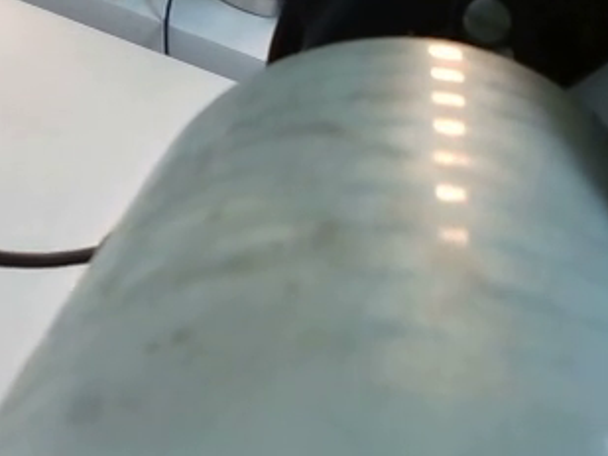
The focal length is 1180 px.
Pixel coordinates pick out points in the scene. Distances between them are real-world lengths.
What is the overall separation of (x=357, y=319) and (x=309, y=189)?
0.020 m

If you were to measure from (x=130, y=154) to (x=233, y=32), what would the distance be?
0.295 m

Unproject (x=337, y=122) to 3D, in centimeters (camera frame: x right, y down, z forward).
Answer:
(0.3, -1.0, 11.1)

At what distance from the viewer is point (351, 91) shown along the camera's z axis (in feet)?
0.383

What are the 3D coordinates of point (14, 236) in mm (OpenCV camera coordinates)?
(-169, 5, 687)

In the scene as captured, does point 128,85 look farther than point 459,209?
Yes

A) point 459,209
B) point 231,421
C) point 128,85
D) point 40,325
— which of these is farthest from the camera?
point 128,85

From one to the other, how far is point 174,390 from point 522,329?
25mm

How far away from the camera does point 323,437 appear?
0.240 feet

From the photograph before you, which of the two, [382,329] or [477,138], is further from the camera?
[477,138]

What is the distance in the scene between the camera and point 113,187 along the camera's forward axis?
2.622ft

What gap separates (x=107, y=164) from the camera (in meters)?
0.825

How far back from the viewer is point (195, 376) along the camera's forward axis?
0.082 meters

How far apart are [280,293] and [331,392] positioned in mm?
13

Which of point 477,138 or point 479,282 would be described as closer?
point 479,282

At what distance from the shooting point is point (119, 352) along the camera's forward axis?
9.0cm

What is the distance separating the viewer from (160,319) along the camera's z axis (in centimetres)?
9.1

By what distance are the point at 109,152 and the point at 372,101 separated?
2.449 feet

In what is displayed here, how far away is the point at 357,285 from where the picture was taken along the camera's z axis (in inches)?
3.40

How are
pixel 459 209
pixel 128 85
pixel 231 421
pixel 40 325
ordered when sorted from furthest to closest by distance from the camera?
pixel 128 85
pixel 40 325
pixel 459 209
pixel 231 421

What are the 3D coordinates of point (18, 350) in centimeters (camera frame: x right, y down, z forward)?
(-14.4, 6.2, 59.0)

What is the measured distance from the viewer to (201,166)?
0.115m
